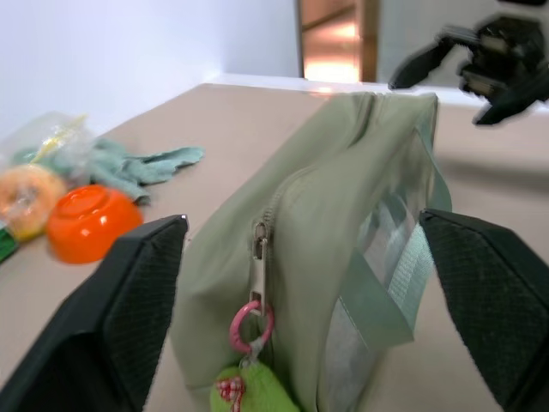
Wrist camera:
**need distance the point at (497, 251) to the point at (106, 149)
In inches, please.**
I get 21.4 in.

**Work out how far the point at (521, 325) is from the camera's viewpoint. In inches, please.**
That's 2.5 in.

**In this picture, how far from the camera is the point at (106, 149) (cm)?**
Roughly 51.1 cm.

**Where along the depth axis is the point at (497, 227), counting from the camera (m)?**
I'd say 0.077 m.

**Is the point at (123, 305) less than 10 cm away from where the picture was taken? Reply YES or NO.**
YES.

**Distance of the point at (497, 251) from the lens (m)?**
It's 0.069 m away.

